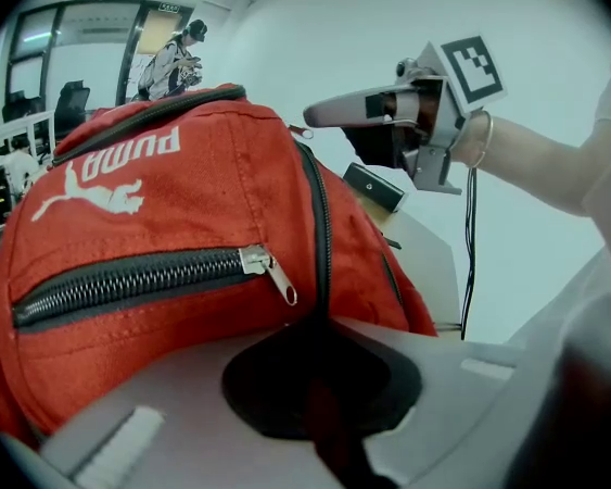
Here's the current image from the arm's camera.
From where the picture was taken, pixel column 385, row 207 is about 584mm away.
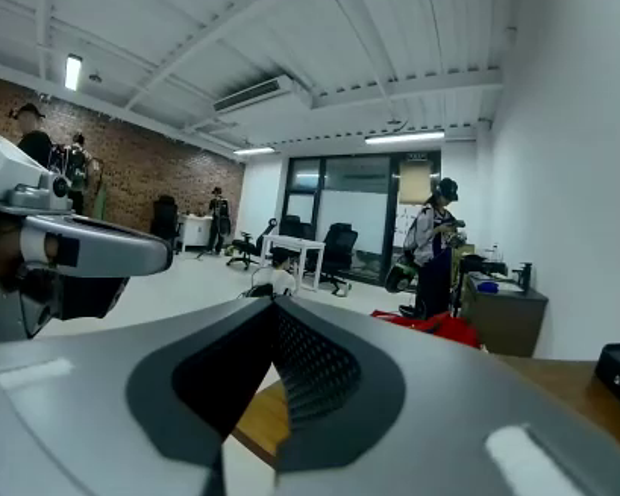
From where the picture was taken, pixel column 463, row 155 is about 3429mm away.
